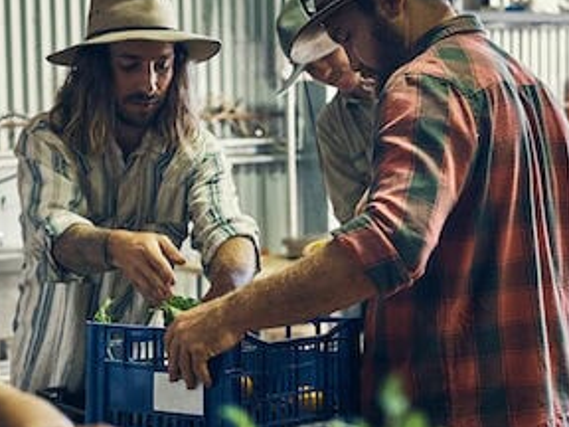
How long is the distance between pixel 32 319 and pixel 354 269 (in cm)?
130

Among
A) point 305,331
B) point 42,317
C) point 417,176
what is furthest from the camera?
point 305,331

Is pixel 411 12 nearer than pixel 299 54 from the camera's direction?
Yes

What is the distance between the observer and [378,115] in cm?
302

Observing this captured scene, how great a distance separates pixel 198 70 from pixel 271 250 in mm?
1134

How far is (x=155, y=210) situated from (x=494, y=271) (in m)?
1.17

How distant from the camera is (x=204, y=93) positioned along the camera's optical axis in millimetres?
7638

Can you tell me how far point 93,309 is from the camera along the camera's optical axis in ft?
12.5

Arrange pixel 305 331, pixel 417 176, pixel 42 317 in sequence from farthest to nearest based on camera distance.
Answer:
pixel 305 331 → pixel 42 317 → pixel 417 176

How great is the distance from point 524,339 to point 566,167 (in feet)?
1.34

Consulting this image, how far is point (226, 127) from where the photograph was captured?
7.79 meters

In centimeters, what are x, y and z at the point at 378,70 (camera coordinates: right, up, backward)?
(20, 31, -336)

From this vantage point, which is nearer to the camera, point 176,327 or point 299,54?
point 176,327

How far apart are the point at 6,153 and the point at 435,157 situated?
13.7 ft

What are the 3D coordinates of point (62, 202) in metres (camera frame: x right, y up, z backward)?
(-0.55, 0.03, -3.80)

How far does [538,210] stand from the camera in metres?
3.07

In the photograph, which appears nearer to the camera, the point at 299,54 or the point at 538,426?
the point at 538,426

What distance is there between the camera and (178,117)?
13.0 ft

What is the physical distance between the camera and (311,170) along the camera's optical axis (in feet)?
26.6

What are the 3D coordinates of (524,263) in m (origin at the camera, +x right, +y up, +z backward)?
(0.45, -0.10, -3.02)

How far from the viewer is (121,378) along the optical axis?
3119mm

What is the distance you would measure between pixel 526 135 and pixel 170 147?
45.1 inches

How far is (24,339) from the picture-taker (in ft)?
12.7
